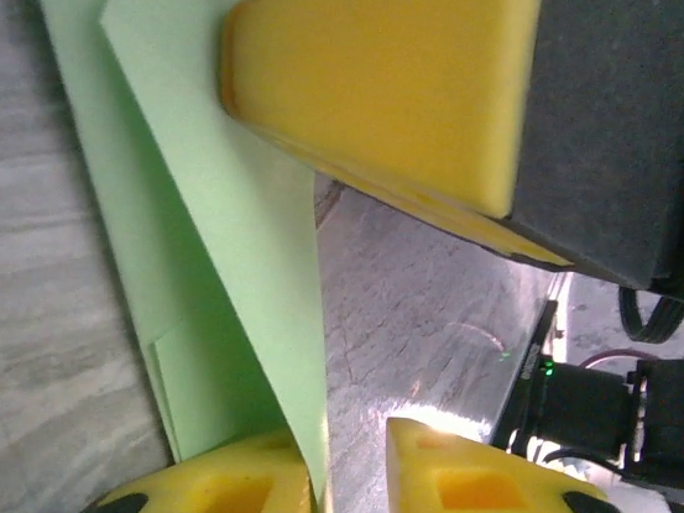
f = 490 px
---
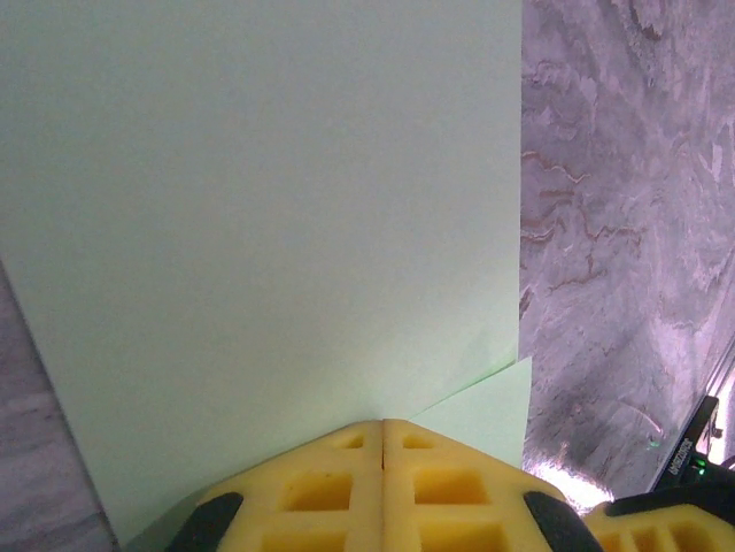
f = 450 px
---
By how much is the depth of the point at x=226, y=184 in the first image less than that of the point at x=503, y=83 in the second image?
0.036 metres

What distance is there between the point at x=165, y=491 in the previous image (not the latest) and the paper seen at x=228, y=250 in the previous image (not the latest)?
0.034 metres

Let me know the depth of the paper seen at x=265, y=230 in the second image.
0.069 metres

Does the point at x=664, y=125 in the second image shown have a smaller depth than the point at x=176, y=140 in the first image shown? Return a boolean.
false

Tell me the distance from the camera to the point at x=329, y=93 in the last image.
0.072 metres

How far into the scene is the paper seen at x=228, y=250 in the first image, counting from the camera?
0.070 metres

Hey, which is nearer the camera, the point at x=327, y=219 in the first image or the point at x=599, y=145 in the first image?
the point at x=599, y=145 in the first image

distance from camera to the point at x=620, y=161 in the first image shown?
0.064 metres

